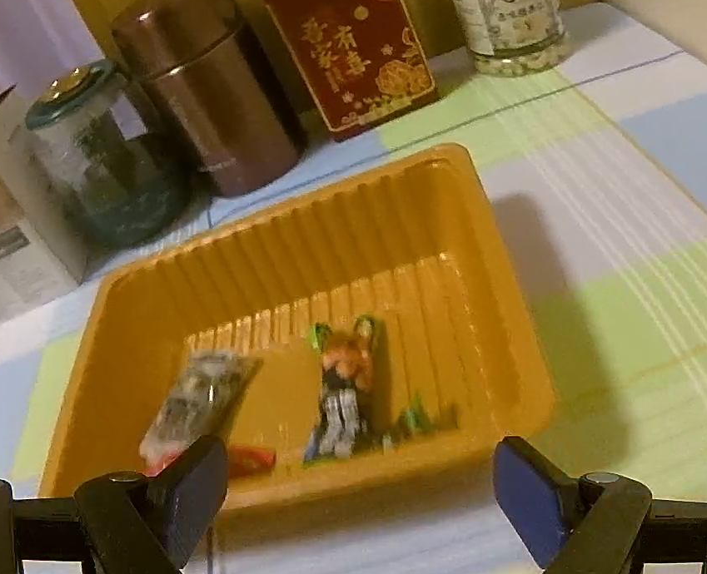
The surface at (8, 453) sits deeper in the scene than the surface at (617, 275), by 0.088m.
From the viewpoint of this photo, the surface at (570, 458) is 0.277m away.
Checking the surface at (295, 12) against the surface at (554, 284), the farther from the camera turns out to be the surface at (295, 12).
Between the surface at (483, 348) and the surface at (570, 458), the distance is 0.083m.
